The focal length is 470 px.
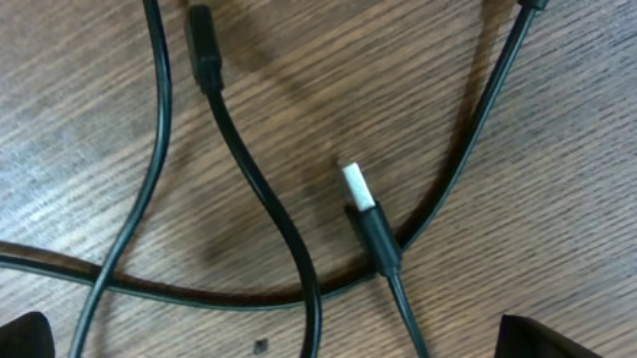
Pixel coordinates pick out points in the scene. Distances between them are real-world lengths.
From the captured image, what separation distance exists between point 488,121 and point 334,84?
0.140 feet

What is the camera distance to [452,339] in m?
0.141

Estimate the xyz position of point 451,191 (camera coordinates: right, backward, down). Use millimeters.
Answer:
(36, -132, 3)

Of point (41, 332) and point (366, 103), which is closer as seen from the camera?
point (41, 332)

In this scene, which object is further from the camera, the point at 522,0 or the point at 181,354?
the point at 181,354

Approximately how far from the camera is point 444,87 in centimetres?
12.6

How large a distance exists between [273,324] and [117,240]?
5.1 centimetres

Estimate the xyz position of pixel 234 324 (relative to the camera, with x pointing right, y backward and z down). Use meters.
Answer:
(-0.025, -0.137, 0.042)

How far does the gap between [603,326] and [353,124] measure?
0.094 meters

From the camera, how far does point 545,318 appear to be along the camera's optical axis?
0.141m

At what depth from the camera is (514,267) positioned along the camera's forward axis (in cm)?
13.7

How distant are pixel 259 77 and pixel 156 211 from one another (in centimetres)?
4.7

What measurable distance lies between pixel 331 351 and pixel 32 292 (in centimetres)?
9.0

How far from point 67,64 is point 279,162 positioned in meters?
0.063

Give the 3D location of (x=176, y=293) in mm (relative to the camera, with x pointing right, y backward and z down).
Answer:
(-41, -134, 33)

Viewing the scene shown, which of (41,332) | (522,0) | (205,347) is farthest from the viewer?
(205,347)

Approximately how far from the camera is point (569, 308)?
14.1cm

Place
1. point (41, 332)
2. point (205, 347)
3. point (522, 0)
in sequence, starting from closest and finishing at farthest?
point (41, 332) → point (522, 0) → point (205, 347)

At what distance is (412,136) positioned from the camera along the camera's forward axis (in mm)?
128

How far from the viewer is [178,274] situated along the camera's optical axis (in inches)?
5.23

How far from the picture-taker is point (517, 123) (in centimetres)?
12.9

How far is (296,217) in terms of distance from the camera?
0.430 feet
